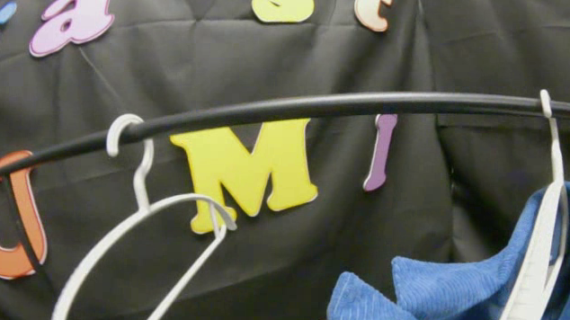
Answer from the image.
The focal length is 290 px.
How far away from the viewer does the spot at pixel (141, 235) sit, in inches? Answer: 21.2 in.
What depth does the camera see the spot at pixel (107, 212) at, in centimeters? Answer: 50.8 cm.
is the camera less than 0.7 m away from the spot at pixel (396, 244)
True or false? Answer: False.
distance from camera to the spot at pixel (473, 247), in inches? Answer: 34.4 in.
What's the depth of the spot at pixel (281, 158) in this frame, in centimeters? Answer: 67.3 cm.
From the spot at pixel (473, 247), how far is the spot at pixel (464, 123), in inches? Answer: 21.3 in.
